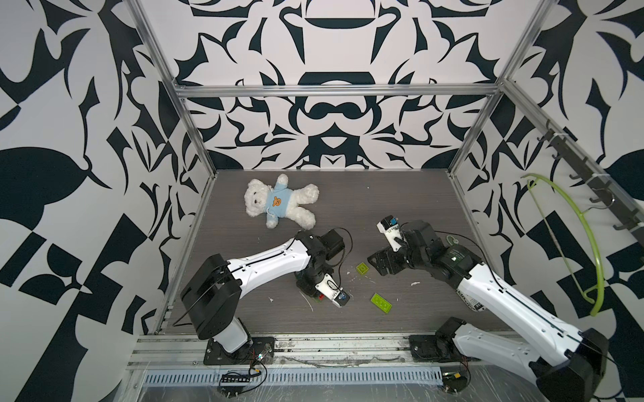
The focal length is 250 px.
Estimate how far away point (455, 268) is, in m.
0.515
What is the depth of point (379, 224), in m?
0.714
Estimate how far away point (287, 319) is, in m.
0.809
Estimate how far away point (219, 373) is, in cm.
71.9
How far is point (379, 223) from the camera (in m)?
0.712
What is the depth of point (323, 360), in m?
0.745
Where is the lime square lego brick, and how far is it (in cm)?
(362, 268), 90.2 cm
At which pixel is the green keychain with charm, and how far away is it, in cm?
(451, 240), 99.8 cm
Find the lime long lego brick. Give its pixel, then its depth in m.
(379, 302), 0.842 m
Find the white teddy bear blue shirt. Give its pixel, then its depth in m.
(275, 202), 1.010 m
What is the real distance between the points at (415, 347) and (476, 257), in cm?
39.6
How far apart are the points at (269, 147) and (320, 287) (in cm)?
70.6
